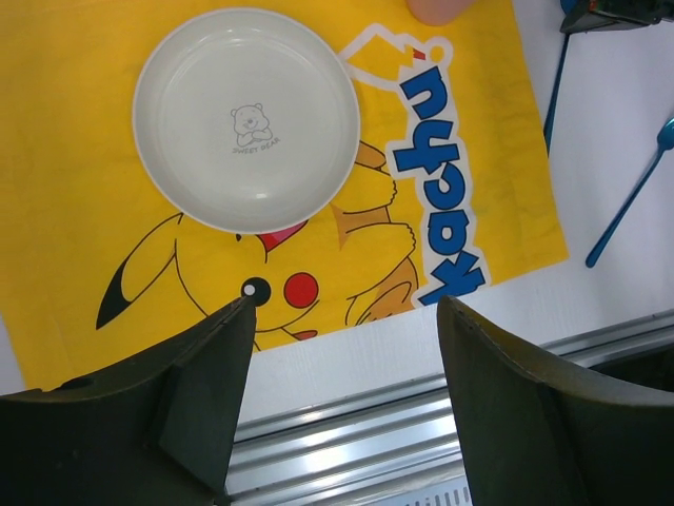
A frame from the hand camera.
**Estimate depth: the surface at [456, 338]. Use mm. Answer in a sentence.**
The z-distance from the camera to the surface at [456, 338] is 124 mm.

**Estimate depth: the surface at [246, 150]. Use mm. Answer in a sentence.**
The surface at [246, 150] lies at roughly 386 mm from the camera.

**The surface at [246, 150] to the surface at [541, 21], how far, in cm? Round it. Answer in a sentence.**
The distance from the surface at [246, 150] to the surface at [541, 21] is 33 cm.

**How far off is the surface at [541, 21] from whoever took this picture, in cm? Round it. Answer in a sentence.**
The surface at [541, 21] appears at a camera distance of 42 cm.

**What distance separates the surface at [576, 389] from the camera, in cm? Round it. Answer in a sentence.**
The surface at [576, 389] lies at roughly 7 cm from the camera.

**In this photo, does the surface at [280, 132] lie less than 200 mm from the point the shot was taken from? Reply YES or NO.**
NO

